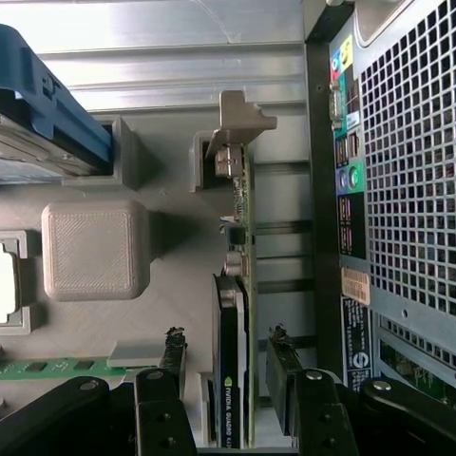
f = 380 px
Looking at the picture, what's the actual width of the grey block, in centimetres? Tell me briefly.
Something like 3.1 cm.
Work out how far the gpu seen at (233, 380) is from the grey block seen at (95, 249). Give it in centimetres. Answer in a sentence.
It's about 10.3 cm.
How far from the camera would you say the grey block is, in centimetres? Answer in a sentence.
Its depth is about 10.5 cm.
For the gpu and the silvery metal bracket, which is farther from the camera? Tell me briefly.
the gpu
